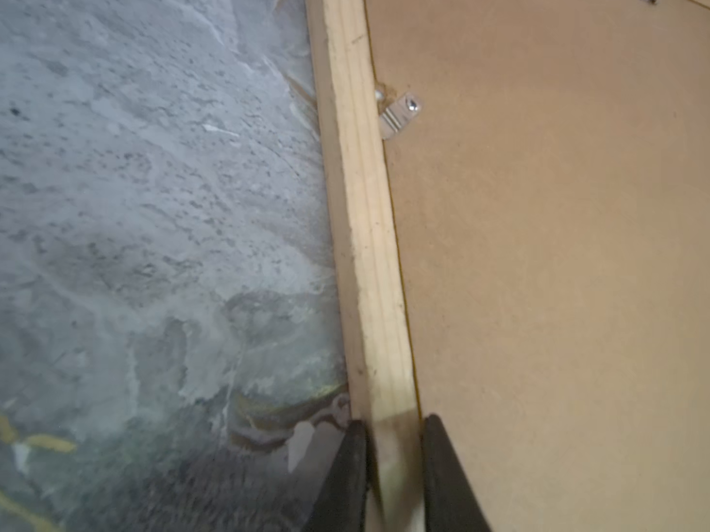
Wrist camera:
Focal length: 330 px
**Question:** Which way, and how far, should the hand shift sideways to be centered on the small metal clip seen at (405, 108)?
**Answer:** right: 0.005 meters

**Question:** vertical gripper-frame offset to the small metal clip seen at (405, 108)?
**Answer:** up: 0.077 meters

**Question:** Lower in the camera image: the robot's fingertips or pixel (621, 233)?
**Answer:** the robot's fingertips

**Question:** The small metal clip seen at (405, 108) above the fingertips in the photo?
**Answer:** yes

